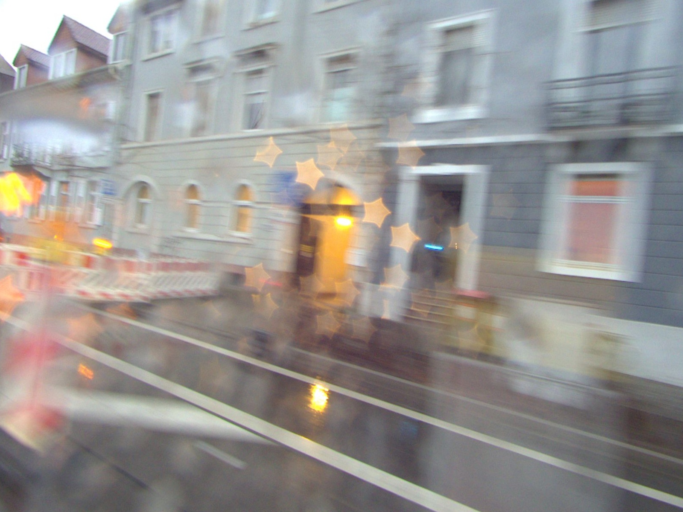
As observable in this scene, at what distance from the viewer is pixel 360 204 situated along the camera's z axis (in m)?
11.9

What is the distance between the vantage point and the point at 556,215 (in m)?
9.43

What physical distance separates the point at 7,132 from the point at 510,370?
30.9 metres

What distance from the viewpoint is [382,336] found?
6.65 m

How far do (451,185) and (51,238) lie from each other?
10.6 metres

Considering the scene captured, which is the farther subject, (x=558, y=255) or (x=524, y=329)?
(x=558, y=255)

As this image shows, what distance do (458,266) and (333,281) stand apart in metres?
5.84

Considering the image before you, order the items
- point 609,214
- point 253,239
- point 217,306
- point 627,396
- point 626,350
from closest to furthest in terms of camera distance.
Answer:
point 627,396
point 626,350
point 609,214
point 217,306
point 253,239

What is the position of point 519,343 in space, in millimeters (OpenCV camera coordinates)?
(2626, 1250, 6287)

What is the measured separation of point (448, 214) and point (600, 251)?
398cm

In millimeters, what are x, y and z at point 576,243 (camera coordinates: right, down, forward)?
(5139, -263, 9398)

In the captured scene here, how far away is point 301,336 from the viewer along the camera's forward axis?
7358 millimetres

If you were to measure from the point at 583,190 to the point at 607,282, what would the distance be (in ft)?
6.53

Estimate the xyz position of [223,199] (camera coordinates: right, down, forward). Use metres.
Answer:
(-4.17, -1.90, 14.76)

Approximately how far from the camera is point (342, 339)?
6860 millimetres

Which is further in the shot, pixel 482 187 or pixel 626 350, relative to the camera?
pixel 482 187

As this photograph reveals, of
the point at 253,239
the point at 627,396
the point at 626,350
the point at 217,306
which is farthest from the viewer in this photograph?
the point at 253,239

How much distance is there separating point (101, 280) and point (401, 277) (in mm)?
8919

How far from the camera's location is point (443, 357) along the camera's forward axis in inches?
286

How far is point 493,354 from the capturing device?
21.8 feet

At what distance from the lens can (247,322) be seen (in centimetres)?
881

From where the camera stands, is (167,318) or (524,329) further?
(167,318)

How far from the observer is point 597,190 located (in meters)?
9.29
